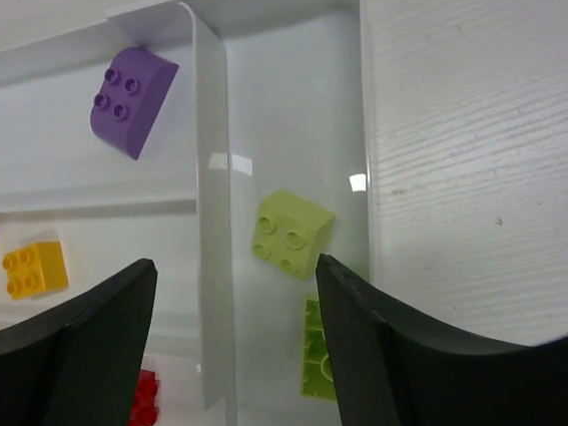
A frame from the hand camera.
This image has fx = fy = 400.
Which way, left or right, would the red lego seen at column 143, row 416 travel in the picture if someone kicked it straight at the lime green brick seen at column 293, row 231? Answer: Right.
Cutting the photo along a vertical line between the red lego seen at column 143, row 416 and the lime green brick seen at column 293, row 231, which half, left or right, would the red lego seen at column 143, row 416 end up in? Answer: Left.
